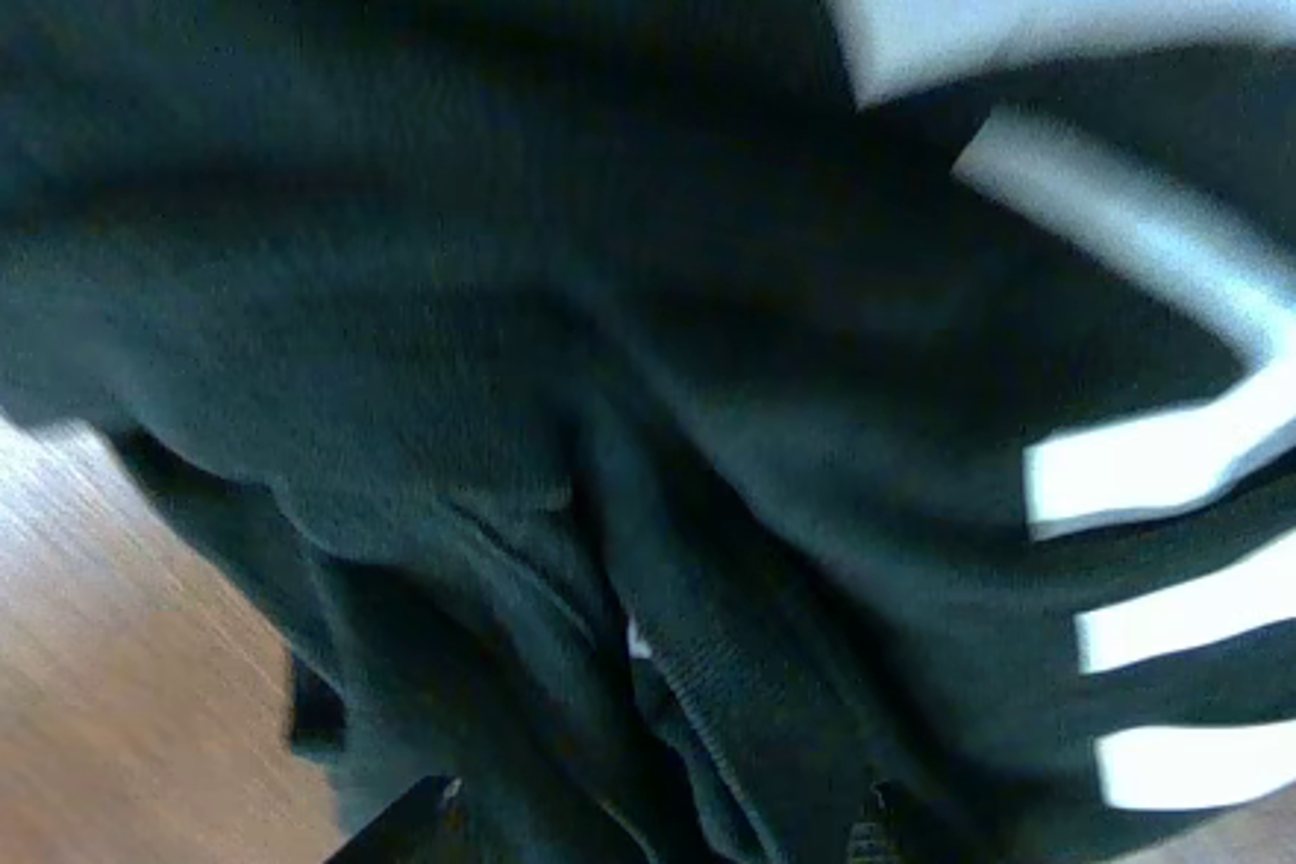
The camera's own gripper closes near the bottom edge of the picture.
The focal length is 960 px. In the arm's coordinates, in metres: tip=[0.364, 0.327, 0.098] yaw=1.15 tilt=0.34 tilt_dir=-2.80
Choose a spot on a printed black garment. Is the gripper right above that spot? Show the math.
Printed black garment: pixel (756, 574)
Where the gripper would land: (715, 704)
Offset right in the picture ≈ 0.005 m
Offset up in the picture ≈ 0.016 m
Picture right, in the arm's axes = (cos(yaw), sin(yaw)) = (cos(1.15), sin(1.15)) = (0.408, 0.913)
Picture up, in the arm's axes = (-sin(yaw), cos(yaw)) = (-0.913, 0.408)
Move = offset right × picture right + offset up × picture up = 0.005 × (0.408, 0.913) + 0.016 × (-0.913, 0.408) = (-0.013, 0.011) m
New position = tip + move = (0.364, 0.327) + (-0.013, 0.011) = (0.351, 0.338) m
Distance to move = √((-0.013)² + 0.011²) = 0.017 m
Lined up (within 0.02 m)? 0.017 < 0.02, so yes
